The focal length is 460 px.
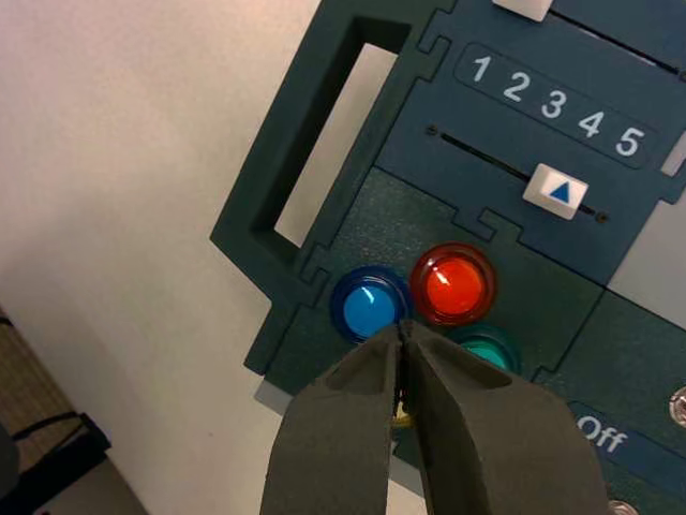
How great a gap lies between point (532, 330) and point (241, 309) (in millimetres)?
179

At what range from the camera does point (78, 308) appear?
1.027 ft

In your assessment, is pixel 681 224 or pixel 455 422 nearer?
pixel 455 422

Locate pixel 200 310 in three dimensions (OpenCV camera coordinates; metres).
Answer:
(-0.089, 0.034, 0.294)

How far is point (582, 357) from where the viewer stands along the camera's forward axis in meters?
0.17

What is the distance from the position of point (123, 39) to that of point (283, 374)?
0.769ft

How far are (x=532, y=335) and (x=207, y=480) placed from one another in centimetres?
24.1

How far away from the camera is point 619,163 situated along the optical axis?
0.16m

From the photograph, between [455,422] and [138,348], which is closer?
[455,422]

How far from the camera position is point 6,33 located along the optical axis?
304 mm

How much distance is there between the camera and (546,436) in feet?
0.23

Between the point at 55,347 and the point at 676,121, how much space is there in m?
0.37

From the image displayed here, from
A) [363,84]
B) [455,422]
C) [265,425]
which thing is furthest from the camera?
[265,425]

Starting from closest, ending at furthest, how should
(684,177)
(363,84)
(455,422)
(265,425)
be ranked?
(455,422) < (684,177) < (363,84) < (265,425)

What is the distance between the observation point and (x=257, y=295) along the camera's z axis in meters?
0.28

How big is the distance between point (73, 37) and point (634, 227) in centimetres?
33.2

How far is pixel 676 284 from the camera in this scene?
16.0cm

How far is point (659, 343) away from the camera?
0.16 m

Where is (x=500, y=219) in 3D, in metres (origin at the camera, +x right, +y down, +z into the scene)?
(0.060, -0.014, 0.170)

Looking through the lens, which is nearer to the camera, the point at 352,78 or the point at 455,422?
the point at 455,422

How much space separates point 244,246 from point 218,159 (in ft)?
0.37

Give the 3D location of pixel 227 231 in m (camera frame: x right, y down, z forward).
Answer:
(-0.047, -0.011, 0.193)

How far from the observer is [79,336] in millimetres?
315
